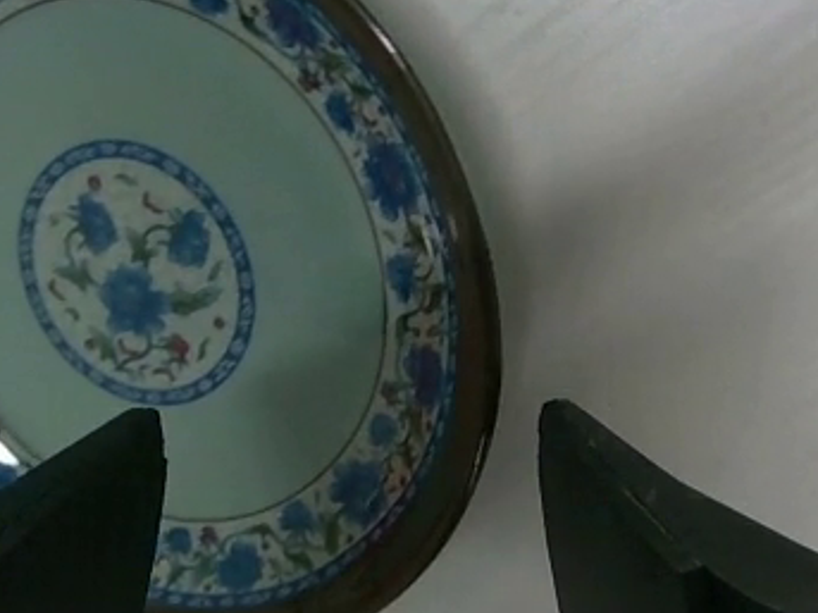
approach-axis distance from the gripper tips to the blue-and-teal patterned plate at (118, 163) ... 5 centimetres
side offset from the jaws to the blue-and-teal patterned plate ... Left: 4 centimetres
